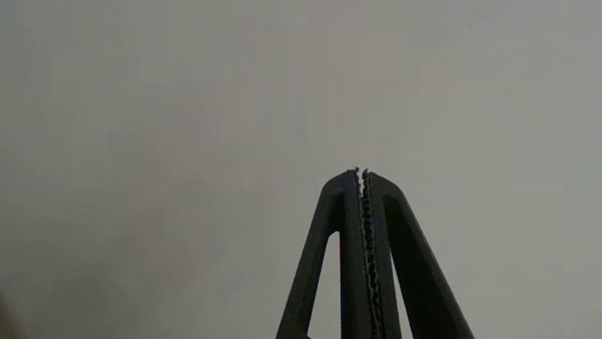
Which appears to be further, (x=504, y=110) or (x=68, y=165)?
(x=68, y=165)

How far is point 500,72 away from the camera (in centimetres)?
32.0

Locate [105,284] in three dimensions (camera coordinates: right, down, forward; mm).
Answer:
(-240, 139, 621)

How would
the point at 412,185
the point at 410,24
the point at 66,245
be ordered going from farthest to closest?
1. the point at 66,245
2. the point at 412,185
3. the point at 410,24

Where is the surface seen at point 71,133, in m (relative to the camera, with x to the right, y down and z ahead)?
(-0.205, -0.031, 0.464)

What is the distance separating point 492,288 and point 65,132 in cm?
40.1

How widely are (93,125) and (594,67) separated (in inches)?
14.90

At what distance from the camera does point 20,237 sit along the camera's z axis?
1.978 feet

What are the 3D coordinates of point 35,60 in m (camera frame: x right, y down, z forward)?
(-0.213, -0.086, 0.422)

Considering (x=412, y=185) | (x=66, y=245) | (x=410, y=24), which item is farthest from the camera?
(x=66, y=245)

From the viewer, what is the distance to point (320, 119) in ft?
1.249

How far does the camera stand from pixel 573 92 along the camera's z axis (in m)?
0.313

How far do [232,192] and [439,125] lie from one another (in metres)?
0.190

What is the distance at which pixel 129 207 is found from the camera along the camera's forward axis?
1.667ft

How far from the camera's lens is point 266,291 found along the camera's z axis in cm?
53.6

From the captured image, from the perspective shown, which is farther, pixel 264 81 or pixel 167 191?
pixel 167 191

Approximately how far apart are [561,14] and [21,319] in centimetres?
80.1

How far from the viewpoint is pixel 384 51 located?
33.4 cm

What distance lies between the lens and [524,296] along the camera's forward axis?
437 mm

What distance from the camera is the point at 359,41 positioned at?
0.335 meters

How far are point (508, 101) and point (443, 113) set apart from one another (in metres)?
0.042

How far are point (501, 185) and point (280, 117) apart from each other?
0.169 meters

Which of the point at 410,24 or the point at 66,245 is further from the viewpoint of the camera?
the point at 66,245
